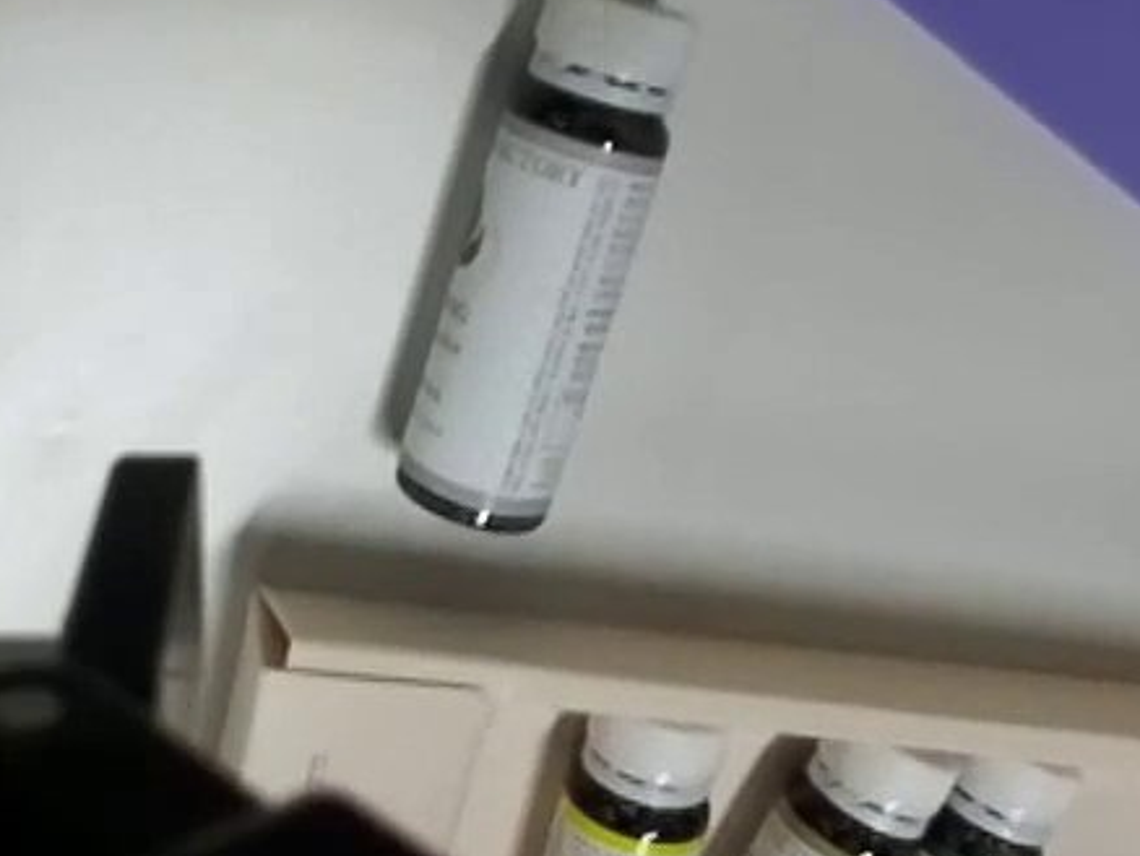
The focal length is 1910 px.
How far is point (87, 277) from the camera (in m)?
0.27
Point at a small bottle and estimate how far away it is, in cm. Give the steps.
Pixel: (579, 147)
Edge pixels: (460, 521), (628, 1)
Size in pixels = √((628 − 460)² + (521 − 1)²) = 546 px
Actual size ≈ 7.7 cm
Depth = focal length × actual size ÷ size in pixels = 1910 × 7.7 ÷ 546 = 26.9 cm
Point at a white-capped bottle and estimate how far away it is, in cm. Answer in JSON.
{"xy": [834, 849], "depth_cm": 31.1}
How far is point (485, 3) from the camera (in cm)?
27.2
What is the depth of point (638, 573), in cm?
31.1
